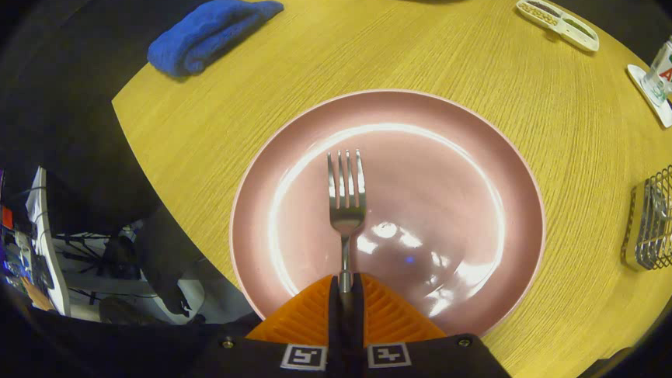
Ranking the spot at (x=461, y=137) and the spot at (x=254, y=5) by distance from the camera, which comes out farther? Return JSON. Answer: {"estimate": "spot at (x=254, y=5)"}
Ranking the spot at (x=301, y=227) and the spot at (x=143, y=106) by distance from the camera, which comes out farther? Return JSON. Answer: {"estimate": "spot at (x=143, y=106)"}
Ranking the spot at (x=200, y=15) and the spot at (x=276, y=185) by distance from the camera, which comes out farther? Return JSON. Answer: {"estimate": "spot at (x=200, y=15)"}
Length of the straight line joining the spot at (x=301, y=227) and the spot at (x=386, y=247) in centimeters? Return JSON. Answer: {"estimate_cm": 5.5}
